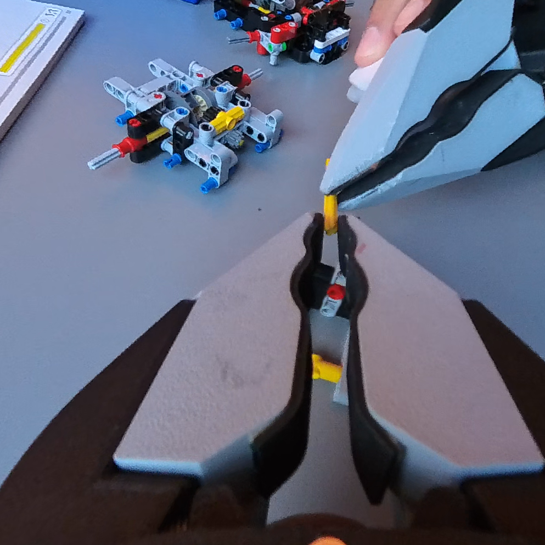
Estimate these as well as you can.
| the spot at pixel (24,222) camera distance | 22.1 cm |
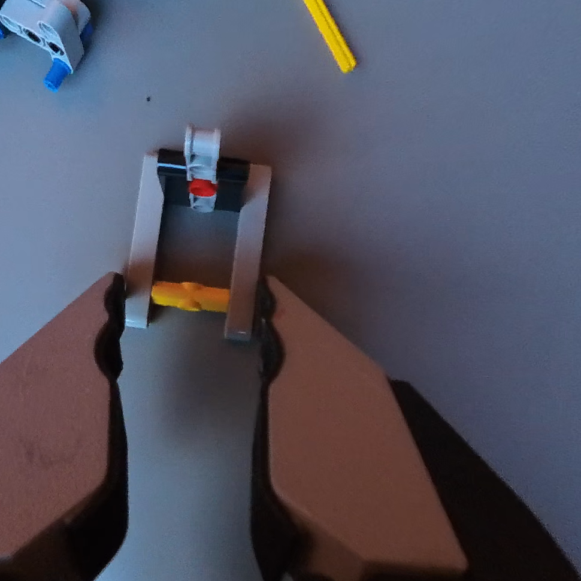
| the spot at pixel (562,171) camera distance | 18.0 cm |
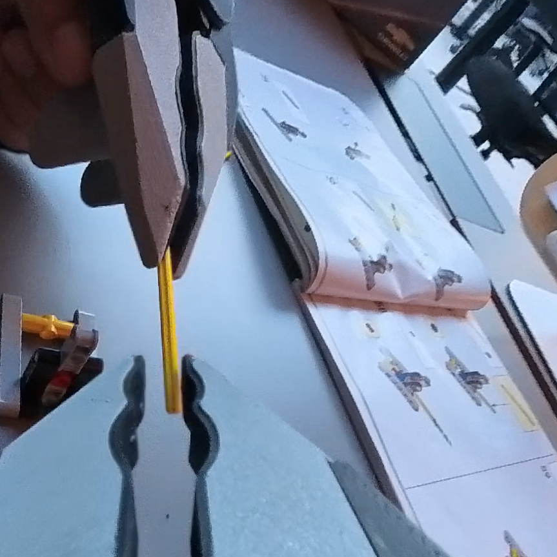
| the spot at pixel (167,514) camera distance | 18.9 cm |
